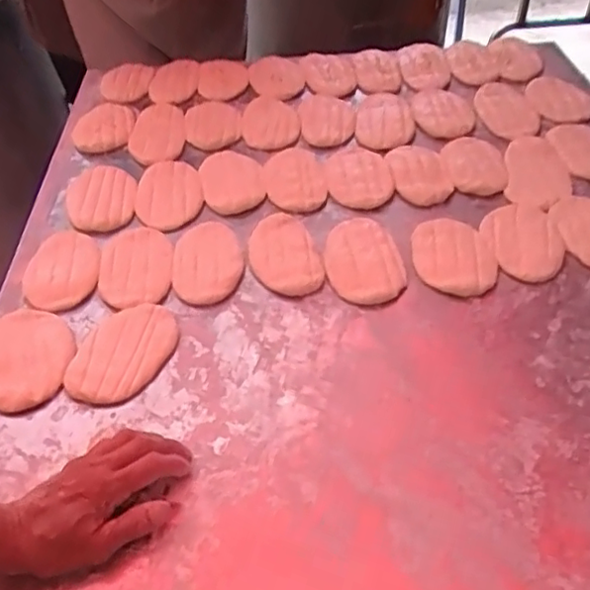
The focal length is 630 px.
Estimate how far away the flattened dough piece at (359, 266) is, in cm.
70.1
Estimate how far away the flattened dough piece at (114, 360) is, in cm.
61.4
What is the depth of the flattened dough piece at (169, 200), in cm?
78.9
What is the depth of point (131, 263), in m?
0.698
